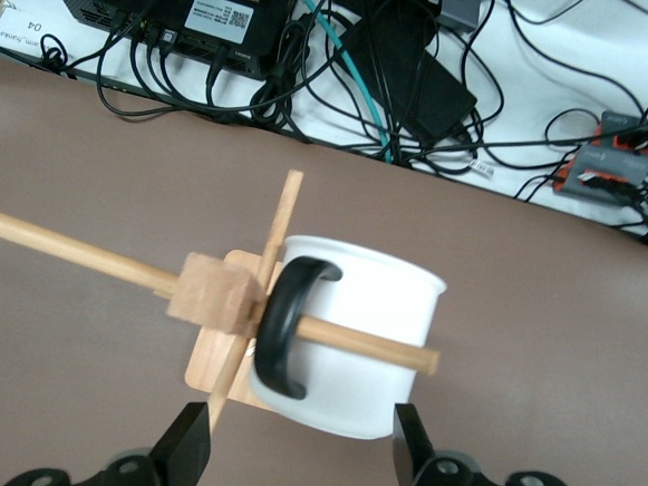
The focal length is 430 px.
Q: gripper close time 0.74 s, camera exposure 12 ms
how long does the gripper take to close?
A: The gripper takes 0.74 s to close.
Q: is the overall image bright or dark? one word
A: Bright
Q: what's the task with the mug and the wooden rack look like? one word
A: Hanging
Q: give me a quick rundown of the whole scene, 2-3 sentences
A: A white mug with a black handle is at a wooden peg rack on a brown surface. Two black gripper fingers show at the bottom edge. Along the top there's a white surface with black boxes, tangled cables and a grey and orange device.
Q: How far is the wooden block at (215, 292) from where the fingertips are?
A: 2.5 in
